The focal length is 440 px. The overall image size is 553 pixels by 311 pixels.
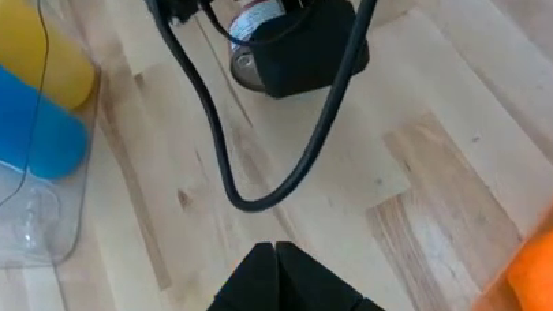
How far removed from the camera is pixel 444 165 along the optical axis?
1.124 feet

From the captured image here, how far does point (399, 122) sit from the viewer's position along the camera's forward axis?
0.363m

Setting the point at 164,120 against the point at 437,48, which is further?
the point at 164,120

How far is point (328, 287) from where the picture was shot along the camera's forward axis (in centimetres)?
8.0

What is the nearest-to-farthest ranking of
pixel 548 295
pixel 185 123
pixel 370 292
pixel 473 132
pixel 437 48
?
pixel 548 295 < pixel 370 292 < pixel 473 132 < pixel 437 48 < pixel 185 123

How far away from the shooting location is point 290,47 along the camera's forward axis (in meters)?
0.251

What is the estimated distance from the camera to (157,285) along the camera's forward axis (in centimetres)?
36.1

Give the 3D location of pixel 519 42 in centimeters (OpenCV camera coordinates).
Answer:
(18.7, -8.6, 36.4)

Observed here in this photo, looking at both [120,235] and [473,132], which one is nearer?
[473,132]

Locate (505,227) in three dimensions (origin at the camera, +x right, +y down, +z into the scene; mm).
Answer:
(157, 50, 316)

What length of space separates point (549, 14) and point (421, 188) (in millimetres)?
171

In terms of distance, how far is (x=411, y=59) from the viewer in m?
0.381

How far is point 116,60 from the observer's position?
46.9 centimetres

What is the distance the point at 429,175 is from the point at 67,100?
0.341 meters

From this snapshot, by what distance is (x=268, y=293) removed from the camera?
7.6 cm

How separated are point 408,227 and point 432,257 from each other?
26 millimetres

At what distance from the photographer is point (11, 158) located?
37.0 cm

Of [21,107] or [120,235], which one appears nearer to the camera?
[21,107]

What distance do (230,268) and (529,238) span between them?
0.214m

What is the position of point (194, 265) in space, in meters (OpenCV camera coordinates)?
(-0.069, 0.092, 0.360)

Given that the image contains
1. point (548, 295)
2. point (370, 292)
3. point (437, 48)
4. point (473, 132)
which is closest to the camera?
point (548, 295)

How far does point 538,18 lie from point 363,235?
8.58 inches

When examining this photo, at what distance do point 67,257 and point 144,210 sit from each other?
8.7 centimetres
